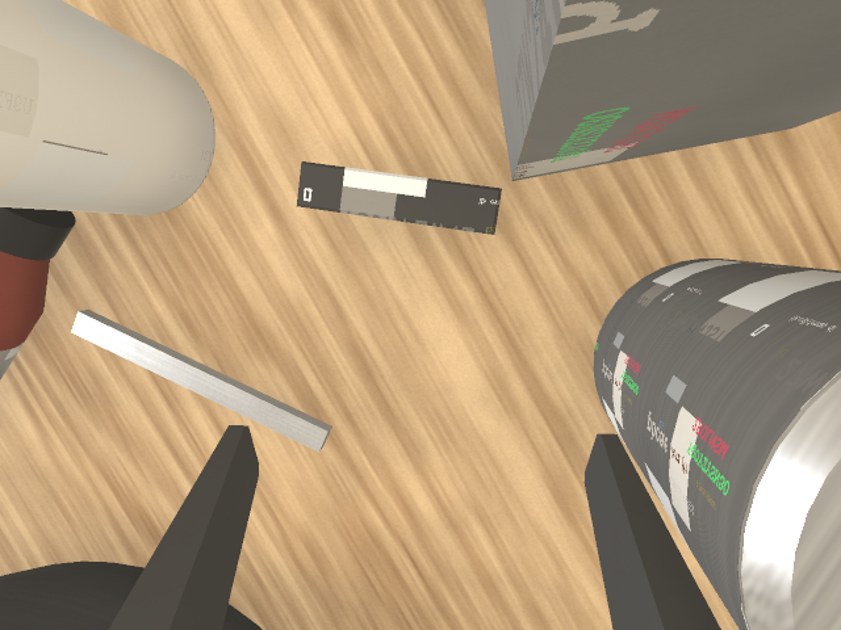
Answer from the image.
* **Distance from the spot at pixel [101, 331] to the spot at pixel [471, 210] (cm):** 13.8
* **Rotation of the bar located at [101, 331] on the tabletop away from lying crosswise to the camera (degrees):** 24
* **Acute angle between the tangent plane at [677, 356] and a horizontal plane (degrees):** 90
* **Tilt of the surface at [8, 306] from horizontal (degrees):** 71
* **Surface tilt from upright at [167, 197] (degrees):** 0
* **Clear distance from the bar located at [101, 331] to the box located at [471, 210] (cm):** 6.8
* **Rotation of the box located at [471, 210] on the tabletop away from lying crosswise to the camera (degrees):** 8
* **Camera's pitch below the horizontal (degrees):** 79
